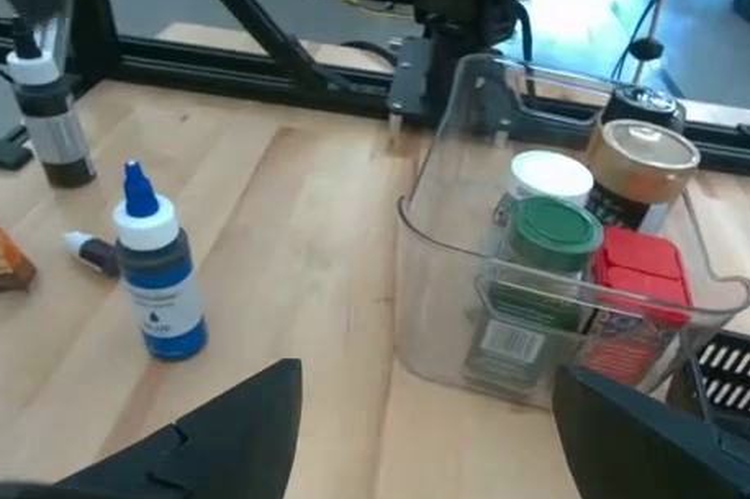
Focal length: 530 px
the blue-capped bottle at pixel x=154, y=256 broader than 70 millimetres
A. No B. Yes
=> A
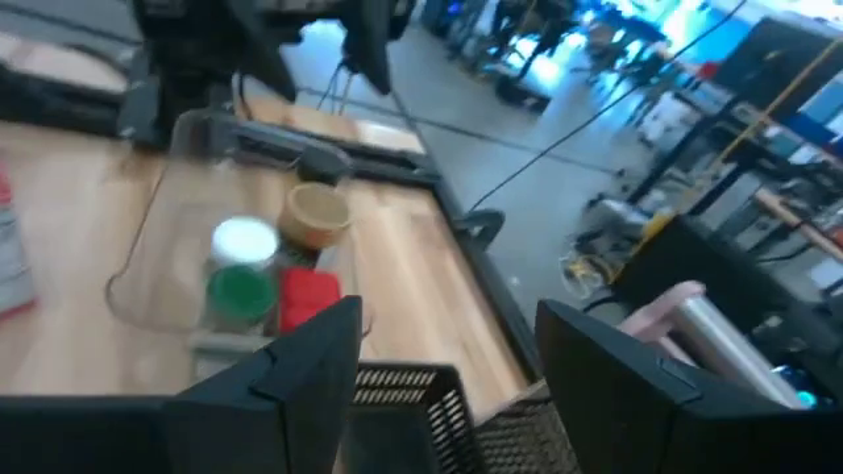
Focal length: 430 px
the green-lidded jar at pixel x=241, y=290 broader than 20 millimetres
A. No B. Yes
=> B
